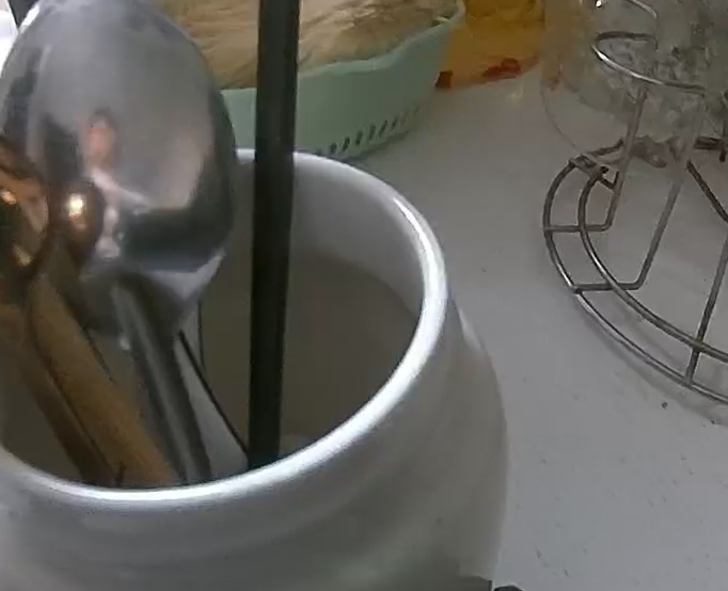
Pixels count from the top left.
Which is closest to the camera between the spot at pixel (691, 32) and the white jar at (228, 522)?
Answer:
the white jar at (228, 522)
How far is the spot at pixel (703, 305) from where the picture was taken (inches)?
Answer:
10.8 inches
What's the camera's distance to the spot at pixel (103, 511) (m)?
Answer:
0.073 metres
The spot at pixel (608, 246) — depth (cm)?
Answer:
30.0 centimetres
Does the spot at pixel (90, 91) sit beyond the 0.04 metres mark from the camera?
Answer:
yes
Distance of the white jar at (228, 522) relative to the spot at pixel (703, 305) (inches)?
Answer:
9.6 inches
